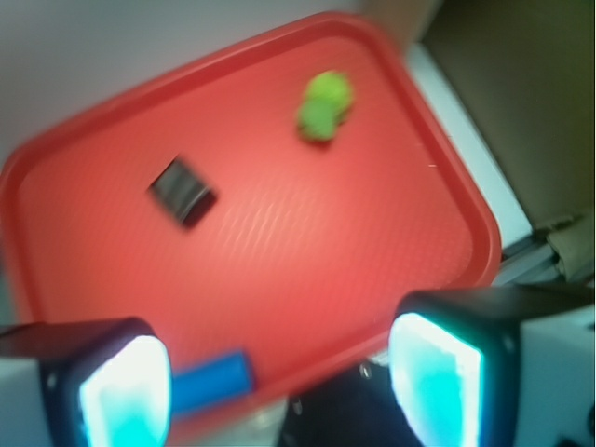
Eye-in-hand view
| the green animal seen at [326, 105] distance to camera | 10 inches |
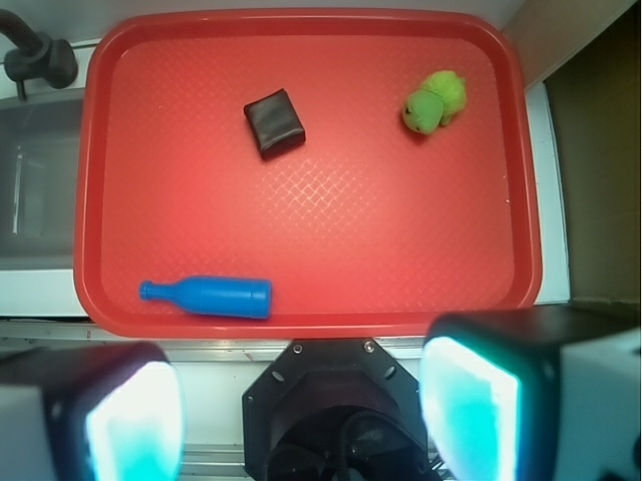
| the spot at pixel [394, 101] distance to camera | 12 inches |
